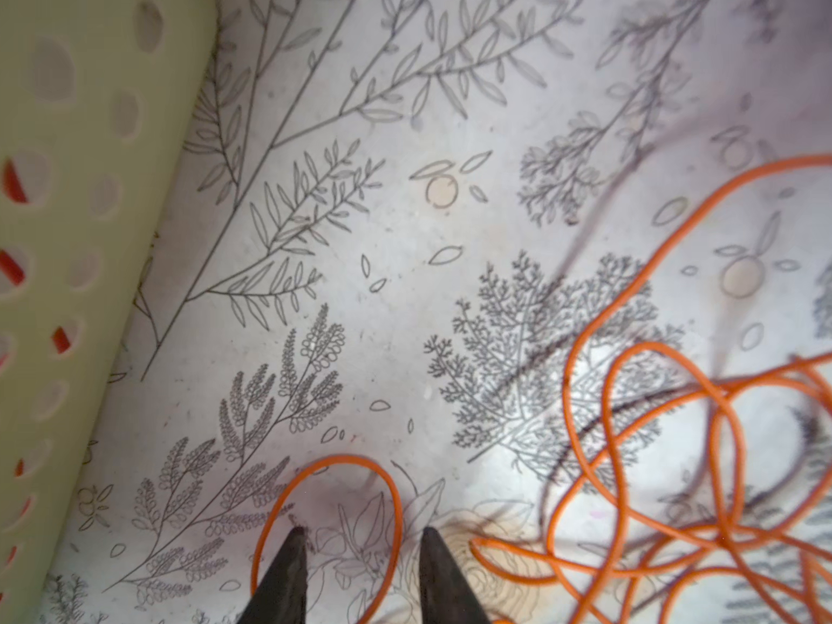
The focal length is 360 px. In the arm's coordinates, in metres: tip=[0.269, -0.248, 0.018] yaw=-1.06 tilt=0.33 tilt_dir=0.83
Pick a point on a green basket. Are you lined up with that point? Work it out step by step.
Green basket: at (26, 104)
Where the gripper would land: (365, 523)
Offset right in the picture ≈ -0.044 m
Offset up in the picture ≈ 0.088 m
Picture right, in the arm's axes = (cos(yaw), sin(yaw)) = (cos(-1.06), sin(-1.06)) = (0.489, -0.872)
Picture up, in the arm's axes = (-sin(yaw), cos(yaw)) = (0.872, 0.489)
Move = offset right * picture right + offset up * picture up = -0.044 * (0.489, -0.872) + 0.088 * (0.872, 0.489) = (0.055, 0.081) m
Goal = tip + move = (0.269, -0.248) + (0.055, 0.081) = (0.324, -0.167) m
Distance to move = sqrt(0.055^2 + 0.081^2) = 0.098 m
Lined up (within 0.02 m)? 0.098 >= 0.02, so no
